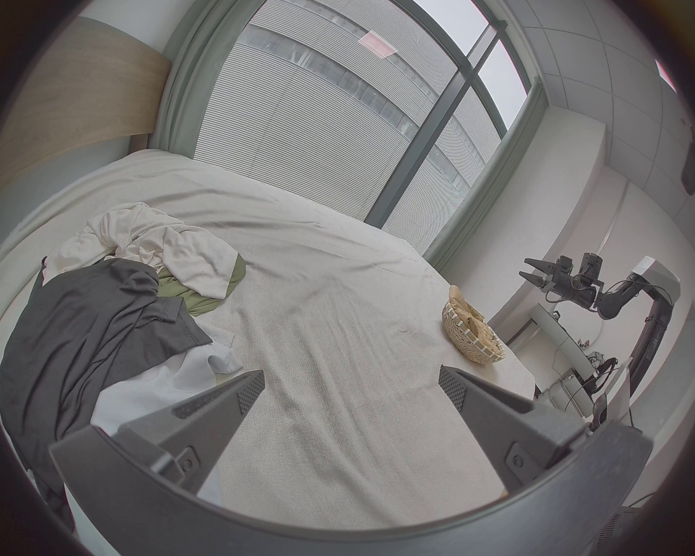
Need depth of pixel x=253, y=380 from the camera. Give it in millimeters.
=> 81 mm
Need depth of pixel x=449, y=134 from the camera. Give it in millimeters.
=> 1160 mm
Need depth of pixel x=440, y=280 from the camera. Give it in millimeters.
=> 1158 mm
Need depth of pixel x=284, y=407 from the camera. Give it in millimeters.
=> 199 mm
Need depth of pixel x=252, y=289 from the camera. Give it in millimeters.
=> 323 mm
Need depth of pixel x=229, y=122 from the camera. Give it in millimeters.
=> 750 mm
